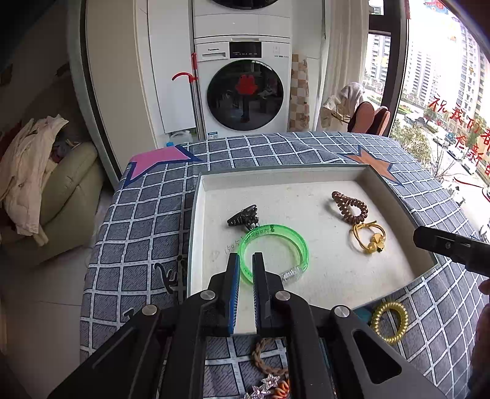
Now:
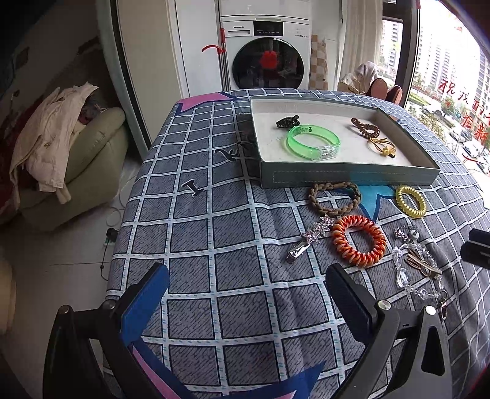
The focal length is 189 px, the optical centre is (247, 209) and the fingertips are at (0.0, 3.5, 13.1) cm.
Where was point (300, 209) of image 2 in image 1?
[241, 366]
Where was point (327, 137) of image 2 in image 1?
[293, 239]
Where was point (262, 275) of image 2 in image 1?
out of view
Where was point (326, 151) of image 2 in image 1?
[286, 278]
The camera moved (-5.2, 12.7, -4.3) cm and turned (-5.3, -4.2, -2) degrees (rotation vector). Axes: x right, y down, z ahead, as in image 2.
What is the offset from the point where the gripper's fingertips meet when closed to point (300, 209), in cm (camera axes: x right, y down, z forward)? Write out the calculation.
In image 1: (241, 366)
Lens distortion: too large to triangulate
Estimated depth ≈ 18.1 cm
Right of the camera = (x - centre x) * depth / focal length = (300 - 247) * 18.1 / 189 = 5.1 cm
Down from the camera = (y - centre y) * depth / focal length = (209 - 209) * 18.1 / 189 = 0.0 cm
Offset = (right, down, depth) - fingertips = (5.1, 0.0, 18.1) - (0.0, 3.5, 13.1) = (5.1, -3.5, 5.0) cm
Between the fingers? no
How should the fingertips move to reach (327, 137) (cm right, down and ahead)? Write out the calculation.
In image 1: (293, 239)
Lens distortion: too large to triangulate
Estimated depth ≈ 25.0 cm
Right of the camera ≈ 12.0 cm
Down from the camera ≈ -10.9 cm
Offset = (right, down, depth) - fingertips = (12.0, -10.9, 25.0) - (0.0, 3.5, 13.1) = (12.0, -14.4, 11.9) cm
Between the fingers? no
